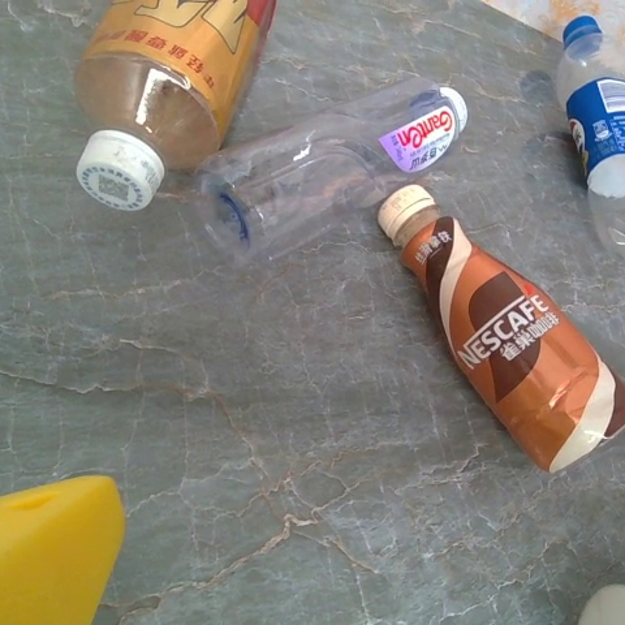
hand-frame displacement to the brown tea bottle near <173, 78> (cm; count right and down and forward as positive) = [-8.4, -6.8, 15.9]
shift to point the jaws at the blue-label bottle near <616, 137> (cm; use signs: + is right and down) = [17.6, -2.6]
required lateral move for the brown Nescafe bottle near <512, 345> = right
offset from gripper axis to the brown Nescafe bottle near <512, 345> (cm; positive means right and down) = [6.5, 4.8]
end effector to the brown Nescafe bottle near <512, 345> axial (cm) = 14.4
